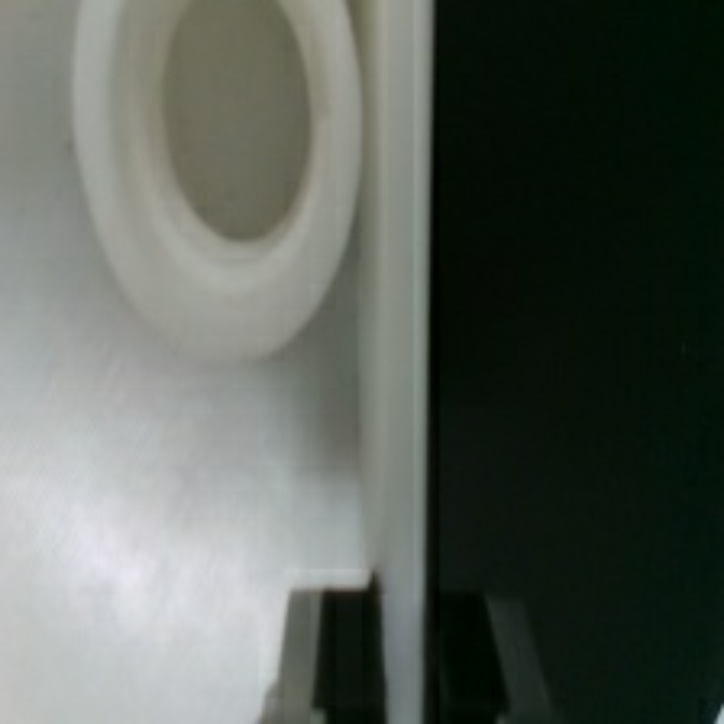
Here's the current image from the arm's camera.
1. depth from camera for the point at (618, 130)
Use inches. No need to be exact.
4 inches
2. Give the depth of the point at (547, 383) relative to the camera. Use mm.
113 millimetres
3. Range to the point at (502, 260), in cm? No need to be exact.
11 centimetres
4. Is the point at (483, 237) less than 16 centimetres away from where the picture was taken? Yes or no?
Yes
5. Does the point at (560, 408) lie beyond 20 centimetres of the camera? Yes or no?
No
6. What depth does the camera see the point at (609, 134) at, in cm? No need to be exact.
11 centimetres
